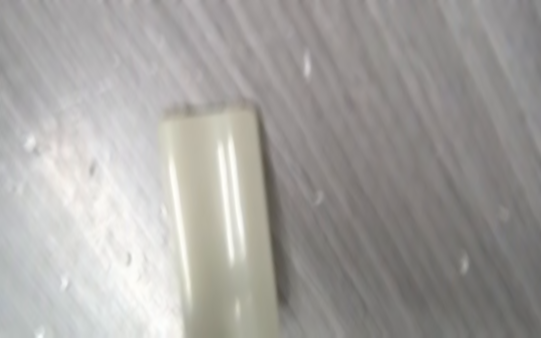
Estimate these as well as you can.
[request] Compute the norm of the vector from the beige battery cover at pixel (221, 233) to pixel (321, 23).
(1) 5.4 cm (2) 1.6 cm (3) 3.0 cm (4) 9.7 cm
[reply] (1)
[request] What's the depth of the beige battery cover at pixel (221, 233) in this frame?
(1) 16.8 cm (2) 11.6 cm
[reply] (2)
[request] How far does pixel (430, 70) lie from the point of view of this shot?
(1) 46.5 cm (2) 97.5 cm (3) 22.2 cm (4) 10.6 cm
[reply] (4)
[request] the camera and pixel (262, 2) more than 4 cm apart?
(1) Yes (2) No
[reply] (1)
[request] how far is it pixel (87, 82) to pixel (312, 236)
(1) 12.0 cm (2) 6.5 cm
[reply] (2)
